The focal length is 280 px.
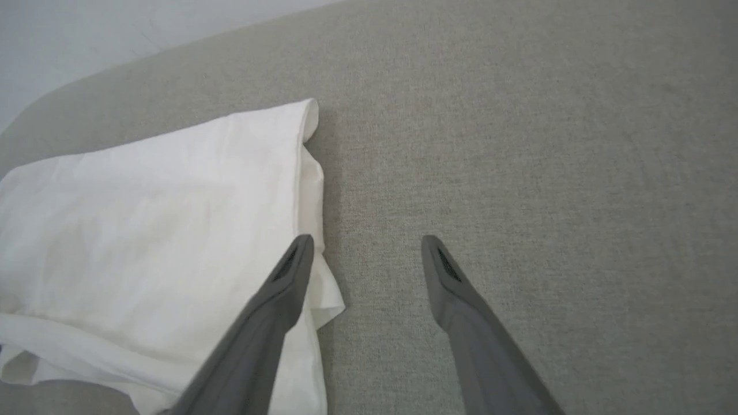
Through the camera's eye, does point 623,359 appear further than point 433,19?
No

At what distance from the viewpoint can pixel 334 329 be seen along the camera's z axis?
0.539 ft

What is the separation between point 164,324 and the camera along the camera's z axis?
0.161m

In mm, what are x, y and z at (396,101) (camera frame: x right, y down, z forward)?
(23, -83, 224)

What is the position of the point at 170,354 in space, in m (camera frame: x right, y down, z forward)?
(-0.109, 0.081, 0.153)

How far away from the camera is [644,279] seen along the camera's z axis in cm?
13.7

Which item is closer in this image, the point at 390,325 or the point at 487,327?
the point at 487,327

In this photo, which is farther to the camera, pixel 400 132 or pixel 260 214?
pixel 400 132

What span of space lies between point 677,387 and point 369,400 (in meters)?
0.142

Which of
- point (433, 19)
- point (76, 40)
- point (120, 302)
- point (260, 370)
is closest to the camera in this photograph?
point (260, 370)

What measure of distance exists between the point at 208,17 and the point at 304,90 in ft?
1.372

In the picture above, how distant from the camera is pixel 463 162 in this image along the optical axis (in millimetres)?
187

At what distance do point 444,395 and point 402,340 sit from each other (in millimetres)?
32

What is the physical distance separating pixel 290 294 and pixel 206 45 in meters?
0.408

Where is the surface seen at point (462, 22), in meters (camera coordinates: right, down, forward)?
(0.089, -0.172, 0.260)

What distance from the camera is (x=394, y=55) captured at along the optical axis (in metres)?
0.254

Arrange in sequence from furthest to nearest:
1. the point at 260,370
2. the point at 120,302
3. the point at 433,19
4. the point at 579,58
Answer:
the point at 433,19 → the point at 579,58 → the point at 120,302 → the point at 260,370

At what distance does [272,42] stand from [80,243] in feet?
0.867

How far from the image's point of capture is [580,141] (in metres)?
0.176

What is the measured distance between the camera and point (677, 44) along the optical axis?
202mm

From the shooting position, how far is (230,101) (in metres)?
0.273

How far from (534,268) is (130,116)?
1.358 ft

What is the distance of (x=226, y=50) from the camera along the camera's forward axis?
1.097 ft
